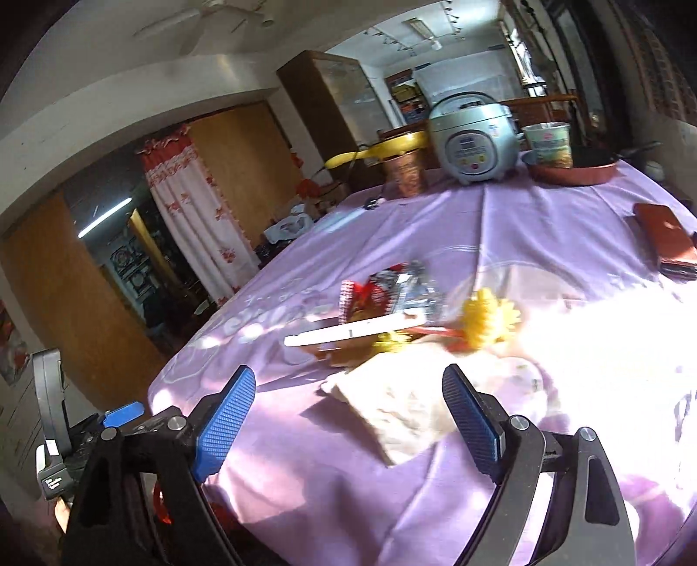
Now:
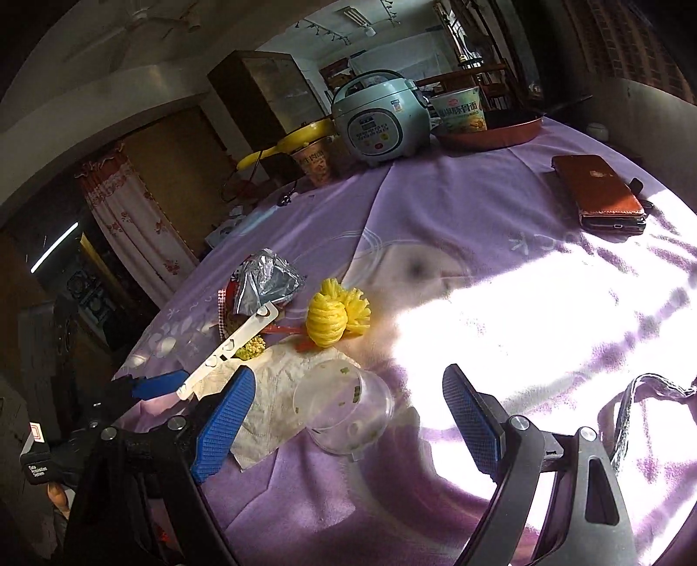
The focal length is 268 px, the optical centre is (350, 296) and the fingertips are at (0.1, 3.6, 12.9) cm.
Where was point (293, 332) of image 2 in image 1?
[437, 332]
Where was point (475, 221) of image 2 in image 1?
[580, 253]
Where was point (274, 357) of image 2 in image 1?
[430, 353]
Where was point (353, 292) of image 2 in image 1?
[504, 302]
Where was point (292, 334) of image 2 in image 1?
[437, 333]
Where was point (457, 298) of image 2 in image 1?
[581, 318]
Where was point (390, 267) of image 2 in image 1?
[517, 285]
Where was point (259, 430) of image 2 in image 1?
[421, 424]
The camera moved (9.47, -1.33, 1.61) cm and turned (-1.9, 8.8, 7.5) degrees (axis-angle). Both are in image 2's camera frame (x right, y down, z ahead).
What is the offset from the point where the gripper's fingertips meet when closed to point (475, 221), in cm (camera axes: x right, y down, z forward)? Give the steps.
In image 1: (580, 253)
Lens distortion: too large to triangulate
Depth ≈ 23.9 cm
Right of the camera ≈ 12.5 cm
Down from the camera ≈ -7.5 cm
Offset = (right, down, depth) - fingertips = (12.5, -7.5, 23.9) - (0.1, 3.6, 12.9) = (12.4, -11.1, 11.0) cm
Between the fingers? no
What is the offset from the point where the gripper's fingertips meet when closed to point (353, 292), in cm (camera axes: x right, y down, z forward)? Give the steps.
In image 1: (504, 302)
Lens distortion: too large to triangulate
Depth ≈ 19.0 cm
Right of the camera = (x - centre x) · depth / focal length = (353 - 350) · 19.0 / 268 = 0.2 cm
Down from the camera = (y - centre y) · depth / focal length = (292 - 296) · 19.0 / 268 = -0.3 cm
Offset = (right, down, depth) - fingertips = (0.2, -0.3, 19.0) - (0.1, 3.6, 12.9) = (0.1, -3.9, 6.1) cm
Between the fingers? no
